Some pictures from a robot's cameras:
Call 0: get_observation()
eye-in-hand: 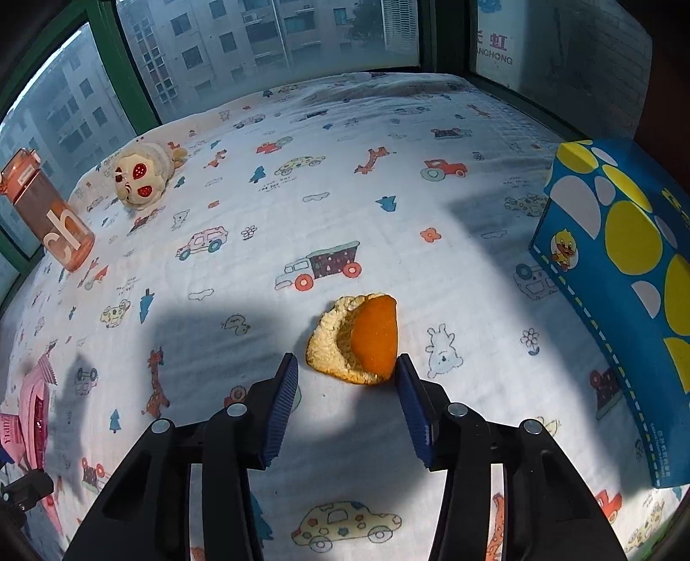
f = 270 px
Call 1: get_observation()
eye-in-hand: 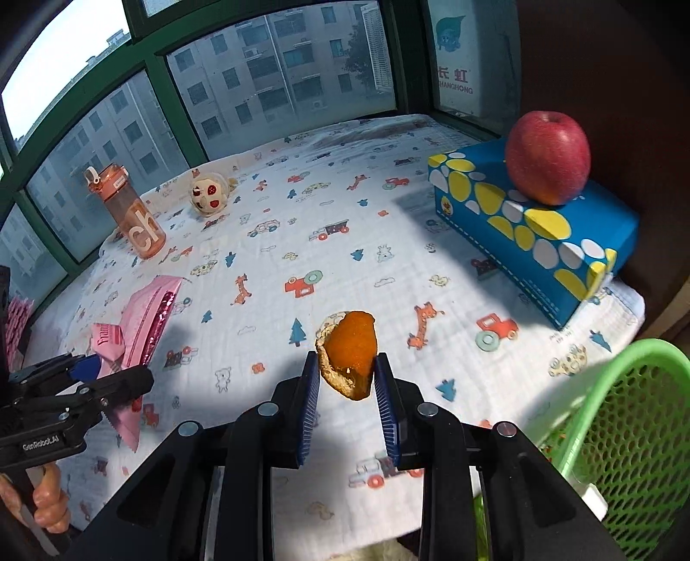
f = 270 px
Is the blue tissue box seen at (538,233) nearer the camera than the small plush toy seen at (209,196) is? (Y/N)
Y.
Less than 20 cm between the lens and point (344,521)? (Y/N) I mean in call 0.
Y.
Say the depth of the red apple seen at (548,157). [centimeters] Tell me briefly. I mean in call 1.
Somewhere near 13.7 cm.
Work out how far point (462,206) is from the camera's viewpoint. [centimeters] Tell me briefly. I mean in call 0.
About 17.9 cm.
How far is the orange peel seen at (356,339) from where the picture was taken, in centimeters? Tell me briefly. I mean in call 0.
11.7 cm.
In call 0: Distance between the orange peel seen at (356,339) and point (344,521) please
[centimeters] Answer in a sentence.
It comes to 8.9 cm.
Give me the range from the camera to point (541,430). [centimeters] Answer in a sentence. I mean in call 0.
I'd say 6.2 cm.
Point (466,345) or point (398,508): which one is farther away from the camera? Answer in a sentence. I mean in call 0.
Point (466,345) is further.
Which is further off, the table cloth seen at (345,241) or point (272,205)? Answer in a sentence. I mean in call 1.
Point (272,205) is more distant.
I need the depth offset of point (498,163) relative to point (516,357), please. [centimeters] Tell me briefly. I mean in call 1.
Approximately 4.5 cm.
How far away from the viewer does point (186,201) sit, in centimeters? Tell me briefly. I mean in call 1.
Somewhere near 56.2 cm.
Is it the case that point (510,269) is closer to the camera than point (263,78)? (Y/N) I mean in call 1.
Y.
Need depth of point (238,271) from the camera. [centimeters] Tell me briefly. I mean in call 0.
17.6 cm, roughly.
